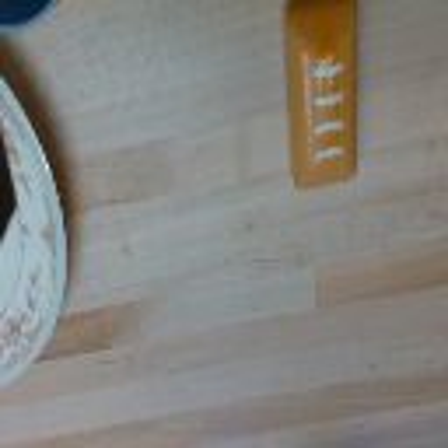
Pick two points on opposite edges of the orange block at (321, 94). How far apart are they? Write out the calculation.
Actual size ≈ 4.9 cm
Edges: (288, 94), (355, 94)
Apparent size = 355 - 288 = 67 px
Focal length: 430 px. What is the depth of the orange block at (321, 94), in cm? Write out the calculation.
Distance from the camera = focal length × actual size / apparent size = 430 × 4.9 / 67 = 31.4 cm
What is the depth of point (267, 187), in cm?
35.6
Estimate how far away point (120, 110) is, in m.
0.34
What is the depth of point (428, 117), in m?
0.34
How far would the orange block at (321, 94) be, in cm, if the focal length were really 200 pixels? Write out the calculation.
Distance from the camera = focal length × actual size / apparent size = 200 × 4.9 / 67 = 14.6 cm
